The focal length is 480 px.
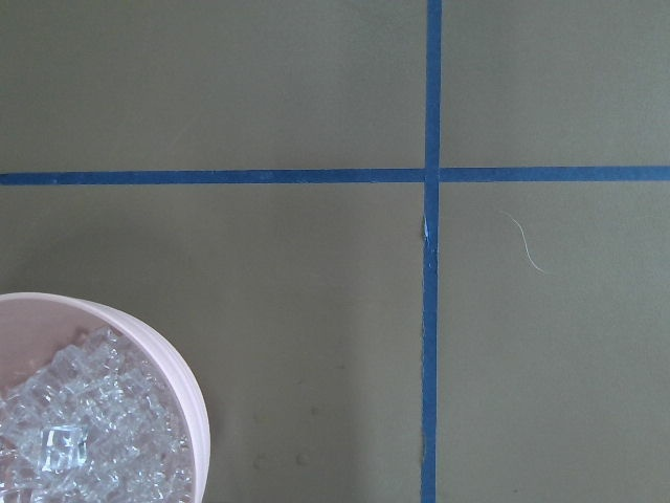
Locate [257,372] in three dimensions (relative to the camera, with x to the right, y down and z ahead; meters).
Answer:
(-0.059, 0.091, 0.360)

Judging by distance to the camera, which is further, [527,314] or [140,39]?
[140,39]

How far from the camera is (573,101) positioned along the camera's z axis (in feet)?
1.11

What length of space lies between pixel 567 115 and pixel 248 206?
0.778 ft

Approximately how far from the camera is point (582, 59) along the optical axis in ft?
1.11

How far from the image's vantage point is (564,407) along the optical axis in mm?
338

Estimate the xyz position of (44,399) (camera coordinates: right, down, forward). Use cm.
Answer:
(-19.7, 10.1, 32.6)

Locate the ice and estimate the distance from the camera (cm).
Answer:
[72,435], 31.6 cm

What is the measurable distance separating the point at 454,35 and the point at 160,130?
22.9 cm

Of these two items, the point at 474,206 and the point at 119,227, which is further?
the point at 119,227

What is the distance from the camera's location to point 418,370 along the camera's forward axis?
0.35m

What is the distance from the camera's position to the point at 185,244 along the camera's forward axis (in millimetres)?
367

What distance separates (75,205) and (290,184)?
17.0 centimetres

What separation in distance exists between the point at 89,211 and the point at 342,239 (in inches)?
7.82

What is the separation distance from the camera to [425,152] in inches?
13.72

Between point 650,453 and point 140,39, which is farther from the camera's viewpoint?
point 140,39

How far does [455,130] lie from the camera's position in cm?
34.6

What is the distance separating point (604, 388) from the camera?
0.34m
